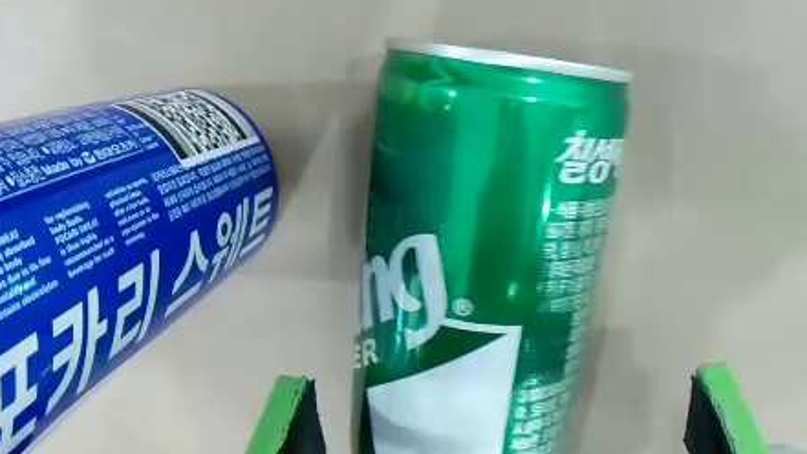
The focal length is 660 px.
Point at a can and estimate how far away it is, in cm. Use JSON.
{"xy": [496, 145], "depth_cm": 11.1}
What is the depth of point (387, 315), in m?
0.124
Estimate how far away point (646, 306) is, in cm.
17.3
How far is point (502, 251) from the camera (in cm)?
11.5
